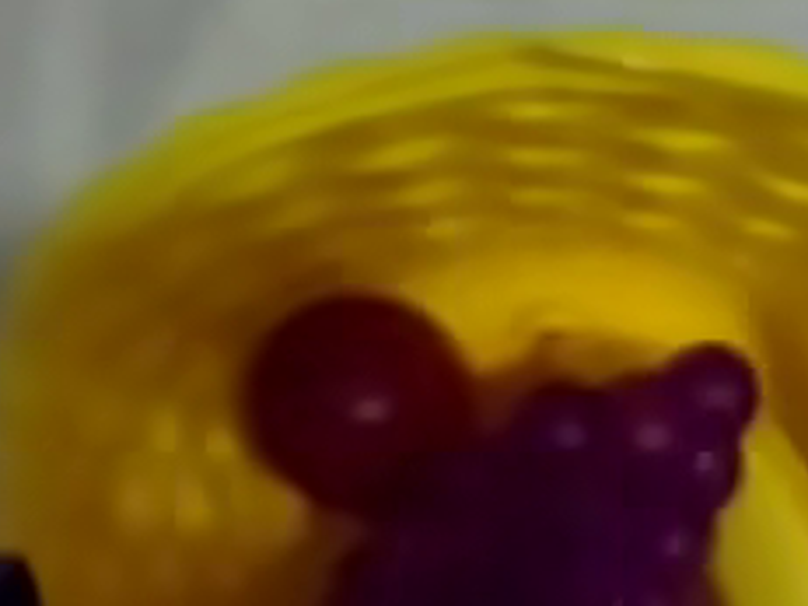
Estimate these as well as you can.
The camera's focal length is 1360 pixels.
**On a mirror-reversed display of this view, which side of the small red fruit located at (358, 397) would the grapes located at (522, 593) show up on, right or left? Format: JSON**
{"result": "left"}

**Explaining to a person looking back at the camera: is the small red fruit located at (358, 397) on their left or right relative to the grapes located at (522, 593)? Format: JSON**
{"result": "right"}

